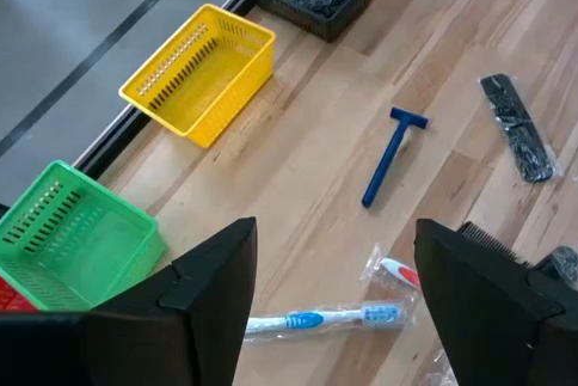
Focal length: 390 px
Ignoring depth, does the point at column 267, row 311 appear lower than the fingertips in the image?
Yes.
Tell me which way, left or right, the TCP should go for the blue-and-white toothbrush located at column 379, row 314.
Confirmed: right.
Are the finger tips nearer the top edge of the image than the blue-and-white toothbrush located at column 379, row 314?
Yes.
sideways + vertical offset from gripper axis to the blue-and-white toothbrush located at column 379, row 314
You'd move 0.054 m to the right and 0.165 m down.
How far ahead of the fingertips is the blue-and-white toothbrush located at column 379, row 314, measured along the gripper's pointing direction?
Around 0.166 m to go.
